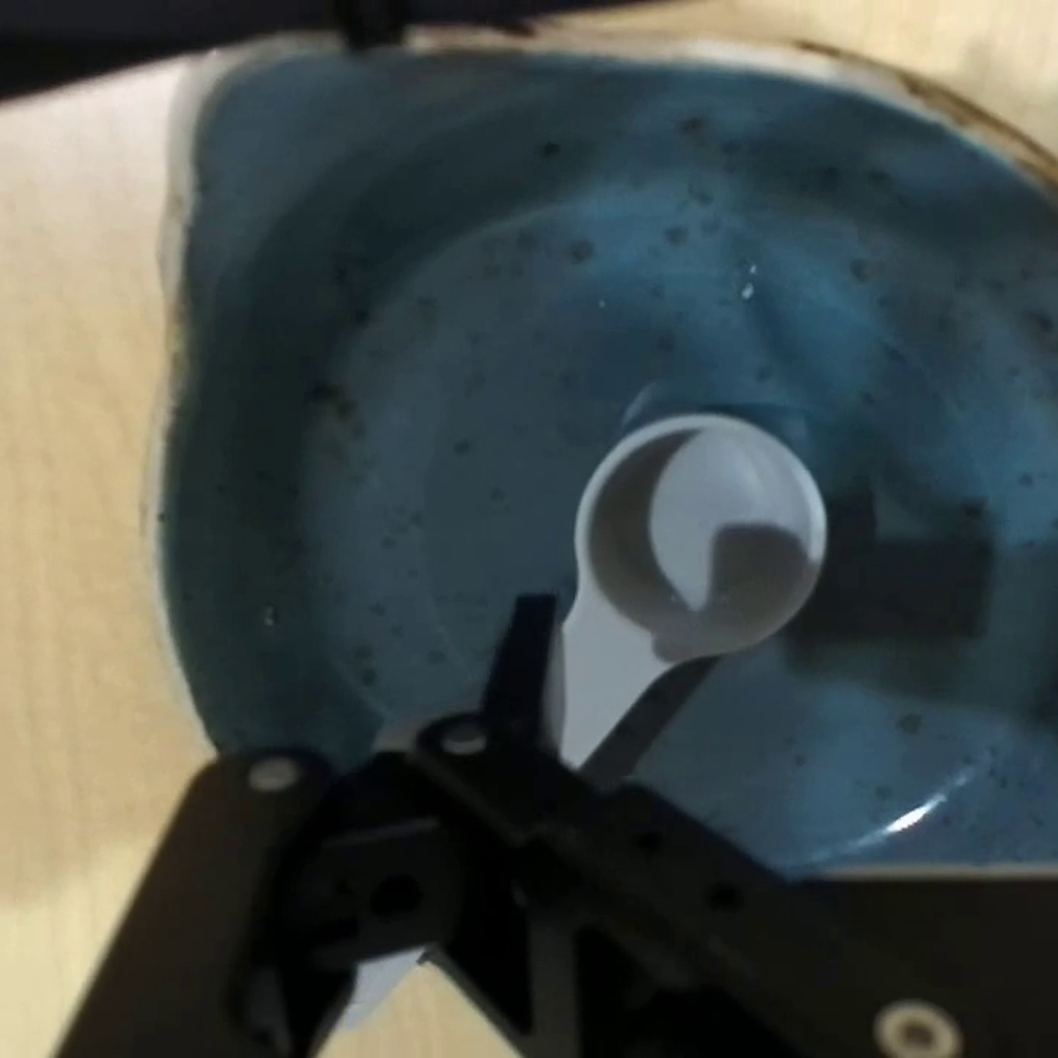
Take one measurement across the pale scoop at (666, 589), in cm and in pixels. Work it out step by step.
Real span ~ 3.9 cm
Endpoints: (588, 481), (715, 657)
Span in pixels = sqrt((715 - 588)**2 + (657 - 481)**2) = 217 px
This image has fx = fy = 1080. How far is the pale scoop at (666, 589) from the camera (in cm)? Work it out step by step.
Distance = focal length * real span / span in pixels = 1080 * 3.9 / 217 = 19.4 cm
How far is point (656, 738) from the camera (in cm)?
22.3
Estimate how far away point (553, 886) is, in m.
0.09
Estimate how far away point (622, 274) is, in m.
0.19
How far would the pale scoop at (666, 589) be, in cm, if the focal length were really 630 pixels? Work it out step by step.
Distance = focal length * real span / span in pixels = 630 * 3.9 / 217 = 11.3 cm
